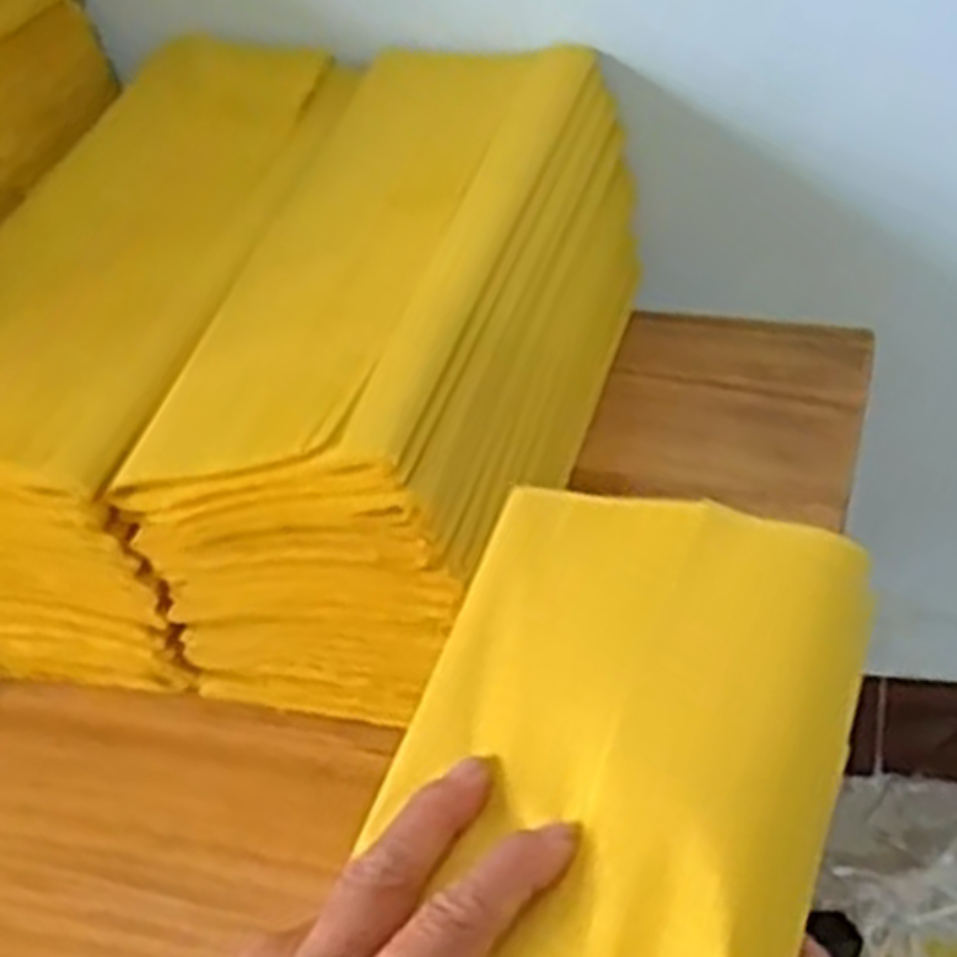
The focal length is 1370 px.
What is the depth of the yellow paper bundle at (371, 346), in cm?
63.0
